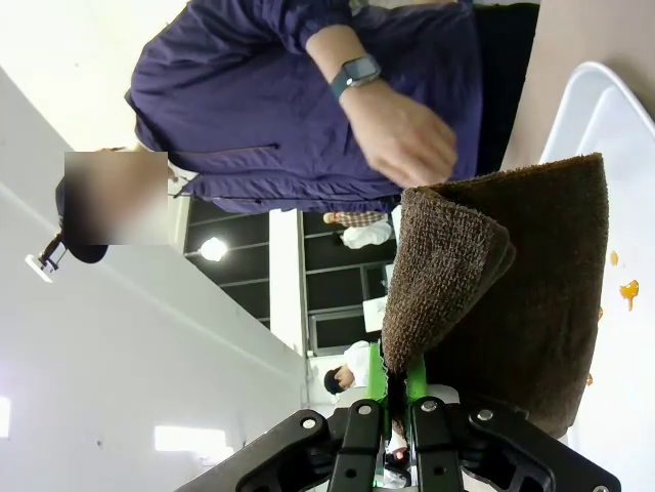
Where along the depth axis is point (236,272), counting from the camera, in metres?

6.290 metres

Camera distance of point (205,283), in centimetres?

337.3 centimetres

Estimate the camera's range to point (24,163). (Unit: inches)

57.0 inches

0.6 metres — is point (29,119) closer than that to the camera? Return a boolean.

false

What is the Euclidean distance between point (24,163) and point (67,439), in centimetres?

142.4 centimetres

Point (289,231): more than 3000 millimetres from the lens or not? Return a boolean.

true

